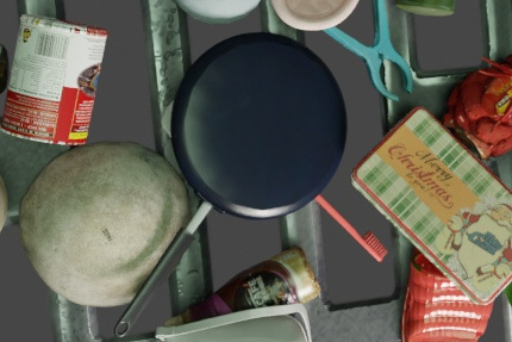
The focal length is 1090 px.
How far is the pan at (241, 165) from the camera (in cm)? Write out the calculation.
Edges: (304, 46), (117, 335)
True size ≈ 35.7 cm
Apparent size = sqrt((304 - 117)^2 + (335 - 46)^2) = 344 px
Depth = focal length * true size / apparent size = 1090 * 35.7 / 344 = 113.1 cm
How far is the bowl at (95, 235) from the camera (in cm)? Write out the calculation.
Edges: (18, 213), (191, 213)
True size ≈ 17.8 cm
Apparent size = 191 - 18 = 173 px
Depth = focal length * true size / apparent size = 1090 * 17.8 / 173 = 112.2 cm
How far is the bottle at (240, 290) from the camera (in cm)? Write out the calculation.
Edges: (166, 326), (307, 258)
True size ≈ 16.8 cm
Apparent size = sqrt((307 - 166)^2 + (326 - 258)^2) = 157 px
Depth = focal length * true size / apparent size = 1090 * 16.8 / 157 = 116.6 cm
